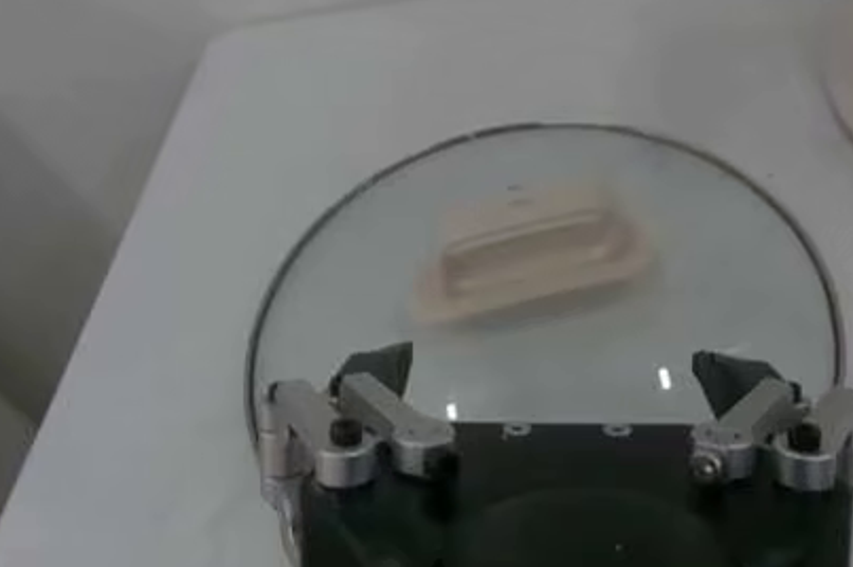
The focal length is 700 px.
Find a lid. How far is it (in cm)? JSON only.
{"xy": [568, 254], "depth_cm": 32.3}
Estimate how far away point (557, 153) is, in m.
0.42
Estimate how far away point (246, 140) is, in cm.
48.7
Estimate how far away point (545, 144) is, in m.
0.43
